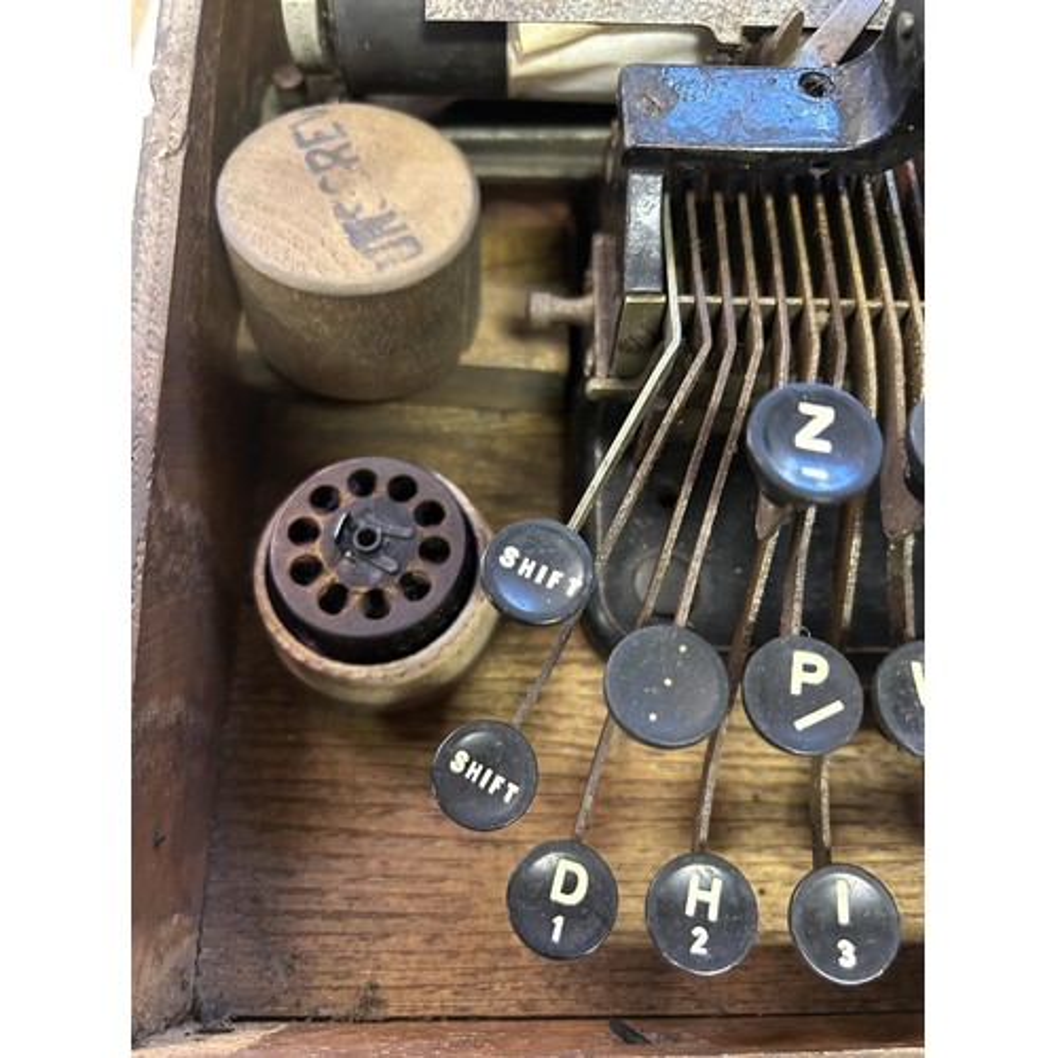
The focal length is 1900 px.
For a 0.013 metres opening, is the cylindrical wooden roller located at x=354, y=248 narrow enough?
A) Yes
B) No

B)

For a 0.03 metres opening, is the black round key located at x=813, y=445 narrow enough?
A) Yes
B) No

A)

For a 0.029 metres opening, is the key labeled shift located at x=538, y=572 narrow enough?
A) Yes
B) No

A)

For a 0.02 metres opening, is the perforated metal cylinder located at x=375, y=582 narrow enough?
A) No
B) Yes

A)

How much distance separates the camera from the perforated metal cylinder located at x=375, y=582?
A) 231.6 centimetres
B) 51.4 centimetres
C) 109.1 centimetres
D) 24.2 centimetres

D)

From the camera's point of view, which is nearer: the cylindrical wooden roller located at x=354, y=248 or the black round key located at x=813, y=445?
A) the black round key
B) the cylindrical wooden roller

A)

